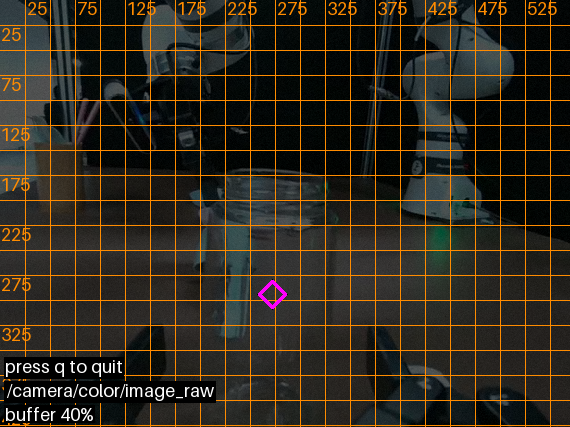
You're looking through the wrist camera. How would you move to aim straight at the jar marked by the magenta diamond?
0.3 cm right and 1.9 cm up
